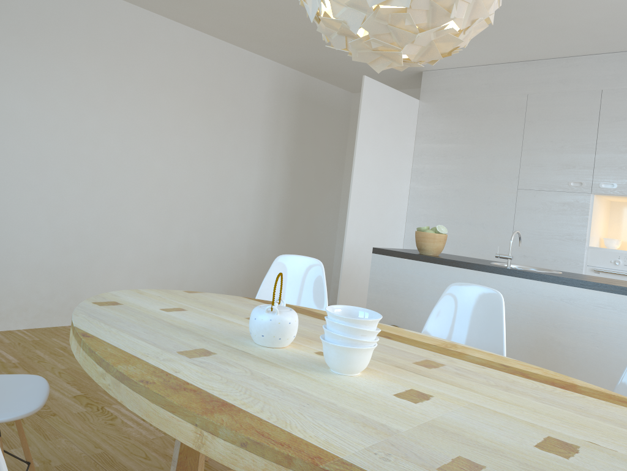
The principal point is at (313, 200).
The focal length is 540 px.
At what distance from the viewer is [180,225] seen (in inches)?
201

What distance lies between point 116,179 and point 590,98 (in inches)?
158

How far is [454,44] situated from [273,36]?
3.72 meters

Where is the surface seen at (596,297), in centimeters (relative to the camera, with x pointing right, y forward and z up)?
(140, 269, -47)

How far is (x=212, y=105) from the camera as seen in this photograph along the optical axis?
17.3 ft

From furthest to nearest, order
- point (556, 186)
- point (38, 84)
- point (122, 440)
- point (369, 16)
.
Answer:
point (556, 186) → point (38, 84) → point (122, 440) → point (369, 16)

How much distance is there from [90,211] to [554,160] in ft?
12.8

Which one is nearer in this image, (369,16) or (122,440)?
(369,16)

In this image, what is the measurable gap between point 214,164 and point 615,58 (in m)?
3.64

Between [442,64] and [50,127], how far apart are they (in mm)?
3521

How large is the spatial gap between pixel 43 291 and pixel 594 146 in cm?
454

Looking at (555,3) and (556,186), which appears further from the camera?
(556,186)

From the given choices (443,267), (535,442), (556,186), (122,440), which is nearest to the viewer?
(535,442)

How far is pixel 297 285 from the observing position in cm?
282

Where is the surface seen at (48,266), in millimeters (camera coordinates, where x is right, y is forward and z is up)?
(-2064, 4213, -506)

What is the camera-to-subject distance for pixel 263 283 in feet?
9.23

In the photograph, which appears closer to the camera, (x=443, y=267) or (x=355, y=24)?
(x=355, y=24)

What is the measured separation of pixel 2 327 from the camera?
3999 mm

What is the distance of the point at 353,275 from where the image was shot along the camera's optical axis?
492 cm

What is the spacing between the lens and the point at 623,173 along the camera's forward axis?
427cm

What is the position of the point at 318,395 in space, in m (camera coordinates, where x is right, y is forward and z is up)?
(0.01, 1.21, -0.43)

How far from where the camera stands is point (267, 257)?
19.6 ft

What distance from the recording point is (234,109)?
18.0 ft
